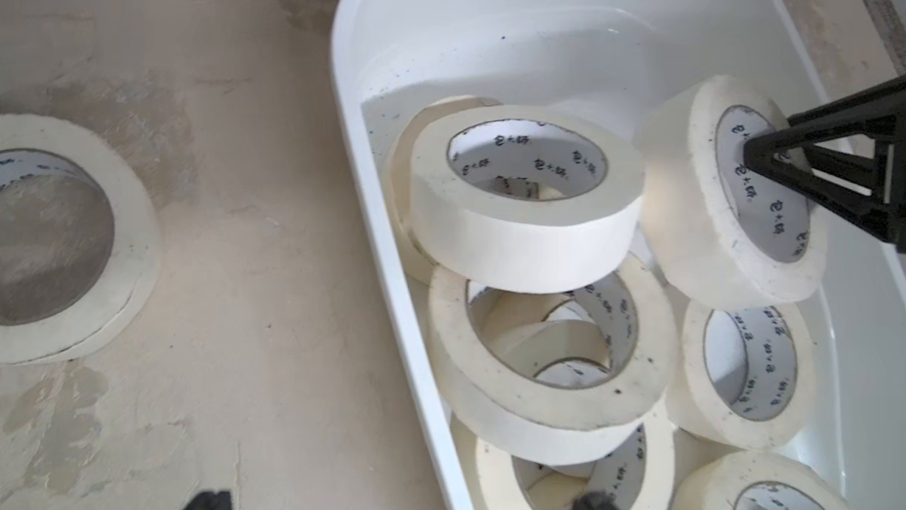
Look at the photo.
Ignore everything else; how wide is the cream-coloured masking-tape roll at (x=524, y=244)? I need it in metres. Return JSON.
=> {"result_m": 0.104}
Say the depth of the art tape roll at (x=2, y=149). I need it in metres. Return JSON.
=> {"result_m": 0.238}
